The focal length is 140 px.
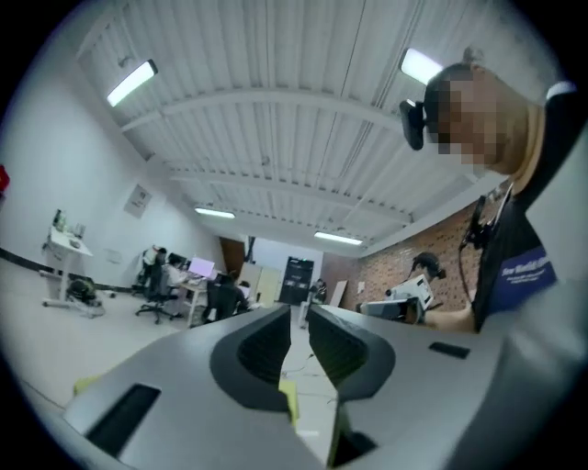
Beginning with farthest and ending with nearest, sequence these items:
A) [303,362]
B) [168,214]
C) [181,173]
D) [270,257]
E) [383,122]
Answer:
[270,257] → [168,214] → [181,173] → [303,362] → [383,122]

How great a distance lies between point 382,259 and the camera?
3.143 metres

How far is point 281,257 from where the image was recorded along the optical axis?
5.688m

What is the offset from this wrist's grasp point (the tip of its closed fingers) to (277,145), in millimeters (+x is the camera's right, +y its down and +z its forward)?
(-270, -1351, 1644)

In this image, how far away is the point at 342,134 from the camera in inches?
56.06

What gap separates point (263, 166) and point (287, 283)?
191.48 inches

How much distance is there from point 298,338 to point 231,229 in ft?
11.825

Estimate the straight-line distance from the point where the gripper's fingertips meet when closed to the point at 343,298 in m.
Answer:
5.448

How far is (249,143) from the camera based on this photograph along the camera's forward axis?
177.7 centimetres

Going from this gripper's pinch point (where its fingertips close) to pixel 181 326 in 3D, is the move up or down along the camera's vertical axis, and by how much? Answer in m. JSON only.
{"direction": "down", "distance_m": 1.658}

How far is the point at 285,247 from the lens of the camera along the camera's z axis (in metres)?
5.803

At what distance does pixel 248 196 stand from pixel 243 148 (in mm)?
1357

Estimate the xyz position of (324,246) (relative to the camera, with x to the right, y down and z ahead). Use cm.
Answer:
(86.7, 28.3, 423.2)

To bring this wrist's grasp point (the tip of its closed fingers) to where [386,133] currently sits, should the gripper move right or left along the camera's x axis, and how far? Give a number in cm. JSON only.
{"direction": "right", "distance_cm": 103.3}

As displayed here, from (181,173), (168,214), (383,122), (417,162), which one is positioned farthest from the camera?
(168,214)

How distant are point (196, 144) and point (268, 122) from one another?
142.1 cm

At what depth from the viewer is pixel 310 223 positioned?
12.349 feet

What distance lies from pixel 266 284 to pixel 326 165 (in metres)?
5.103

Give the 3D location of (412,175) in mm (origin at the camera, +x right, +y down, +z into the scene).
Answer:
(1719, -919, 1633)

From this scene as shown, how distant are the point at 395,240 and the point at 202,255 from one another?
609.9cm

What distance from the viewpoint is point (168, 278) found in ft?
6.406

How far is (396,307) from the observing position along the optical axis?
8.19 inches

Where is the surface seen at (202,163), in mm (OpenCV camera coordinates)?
(-1837, -1443, 2252)

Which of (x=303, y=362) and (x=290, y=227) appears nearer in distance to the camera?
(x=303, y=362)

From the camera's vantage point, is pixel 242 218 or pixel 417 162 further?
pixel 242 218

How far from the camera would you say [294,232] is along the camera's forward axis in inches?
165.37

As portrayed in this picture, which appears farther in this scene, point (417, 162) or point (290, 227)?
point (290, 227)
